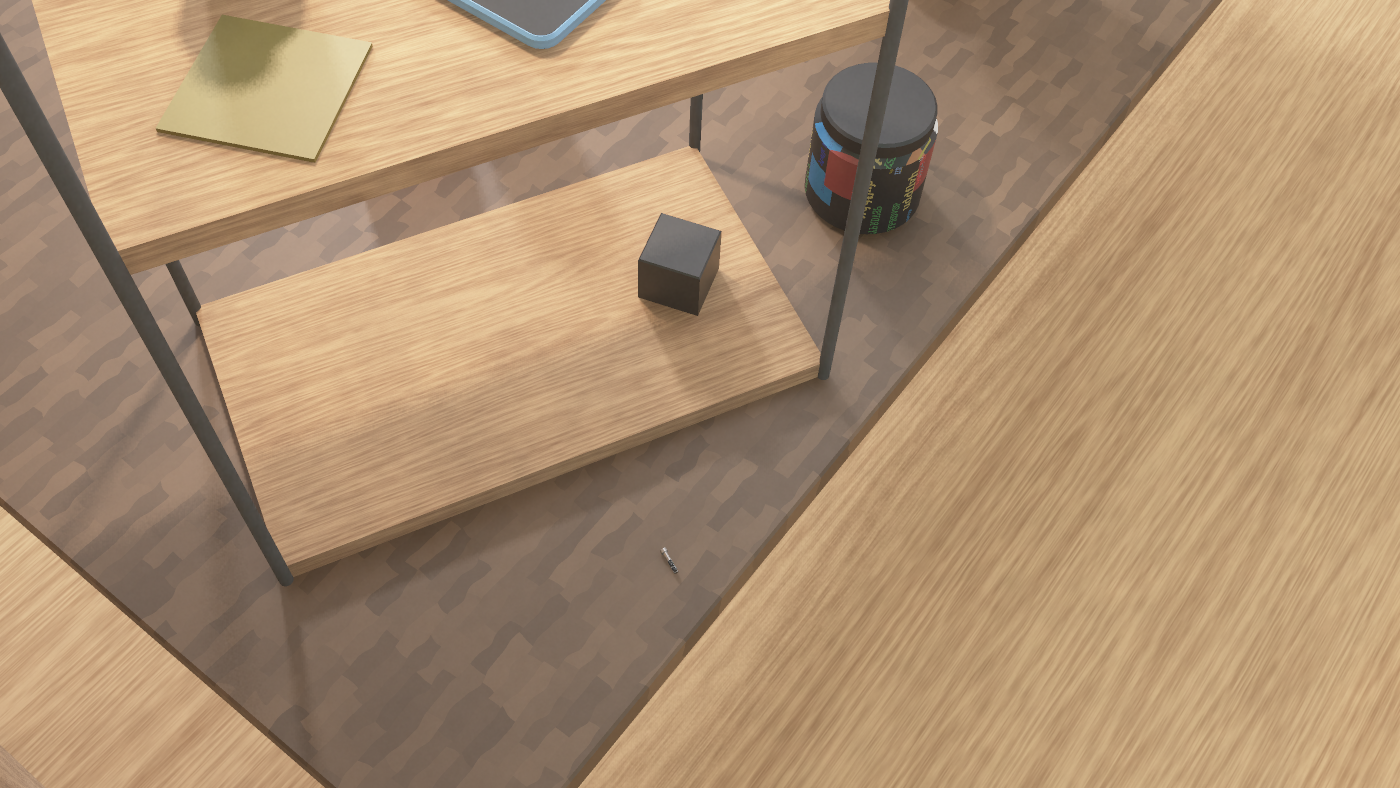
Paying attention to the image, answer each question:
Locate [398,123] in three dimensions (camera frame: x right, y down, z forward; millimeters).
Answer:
(-137, -123, 620)

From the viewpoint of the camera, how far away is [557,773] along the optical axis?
0.802m

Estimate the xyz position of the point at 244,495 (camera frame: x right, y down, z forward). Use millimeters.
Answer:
(-254, 57, 758)

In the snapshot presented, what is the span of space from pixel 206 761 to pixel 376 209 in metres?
0.865

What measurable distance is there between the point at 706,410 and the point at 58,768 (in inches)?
42.41

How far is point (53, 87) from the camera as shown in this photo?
1.074 meters

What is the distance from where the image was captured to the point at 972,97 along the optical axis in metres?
1.101

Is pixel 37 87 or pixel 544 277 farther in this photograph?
pixel 37 87

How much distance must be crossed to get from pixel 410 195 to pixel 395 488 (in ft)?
0.853

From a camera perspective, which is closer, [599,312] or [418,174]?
[418,174]

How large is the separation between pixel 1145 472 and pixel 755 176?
996 mm

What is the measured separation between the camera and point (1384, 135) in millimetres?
2168

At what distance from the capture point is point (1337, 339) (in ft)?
6.413

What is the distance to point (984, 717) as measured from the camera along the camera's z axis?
1.642 metres

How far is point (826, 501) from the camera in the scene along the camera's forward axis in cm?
179.0

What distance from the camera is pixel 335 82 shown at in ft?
2.061

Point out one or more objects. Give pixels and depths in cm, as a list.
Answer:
- tile [266, 88]: 62.5 cm
- block [679, 264]: 92.5 cm
